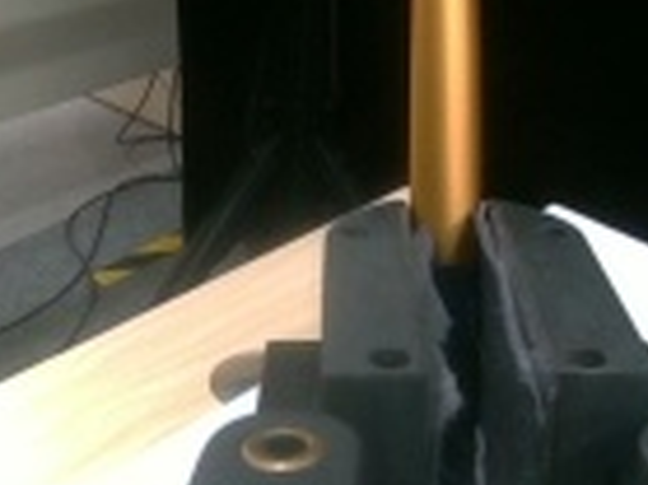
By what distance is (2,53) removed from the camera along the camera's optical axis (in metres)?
1.60

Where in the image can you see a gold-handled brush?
[440, 16]

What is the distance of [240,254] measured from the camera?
5.383 ft

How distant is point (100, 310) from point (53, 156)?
46.2 centimetres

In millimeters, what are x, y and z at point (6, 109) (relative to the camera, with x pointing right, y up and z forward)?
(-514, 217, 1646)

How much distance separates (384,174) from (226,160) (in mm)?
243

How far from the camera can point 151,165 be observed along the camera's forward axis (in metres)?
2.12

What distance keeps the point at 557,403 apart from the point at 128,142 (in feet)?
6.90

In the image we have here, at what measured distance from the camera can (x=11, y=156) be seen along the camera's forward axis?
6.411ft

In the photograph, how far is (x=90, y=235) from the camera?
187.6 cm

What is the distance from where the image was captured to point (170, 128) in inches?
84.55

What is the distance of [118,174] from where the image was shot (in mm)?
2080

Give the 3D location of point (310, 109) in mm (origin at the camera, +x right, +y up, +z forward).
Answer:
(-20, 203, 1535)

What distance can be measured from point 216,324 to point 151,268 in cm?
127.8

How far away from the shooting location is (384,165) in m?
1.55
